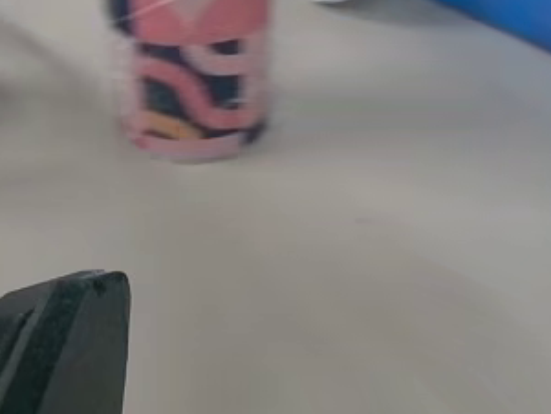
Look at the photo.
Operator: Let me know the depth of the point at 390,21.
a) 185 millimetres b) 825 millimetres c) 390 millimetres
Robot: c
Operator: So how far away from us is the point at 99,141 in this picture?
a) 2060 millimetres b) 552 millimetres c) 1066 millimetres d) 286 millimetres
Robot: d
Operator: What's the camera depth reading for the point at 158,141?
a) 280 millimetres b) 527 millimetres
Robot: a
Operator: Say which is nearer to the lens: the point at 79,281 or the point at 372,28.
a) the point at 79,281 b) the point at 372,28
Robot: a
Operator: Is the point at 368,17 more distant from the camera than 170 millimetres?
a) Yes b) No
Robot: a
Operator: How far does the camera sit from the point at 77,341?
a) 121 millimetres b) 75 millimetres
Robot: b
